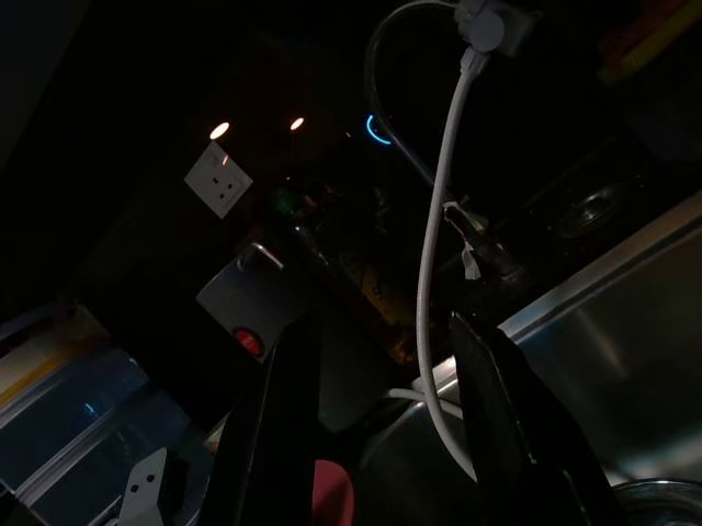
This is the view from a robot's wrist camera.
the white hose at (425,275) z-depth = 15.2 inches.
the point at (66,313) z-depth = 25.2 inches.
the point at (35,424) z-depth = 21.7 inches.
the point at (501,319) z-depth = 18.1 inches.
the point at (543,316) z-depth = 16.8 inches.
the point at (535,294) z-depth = 17.2 inches.
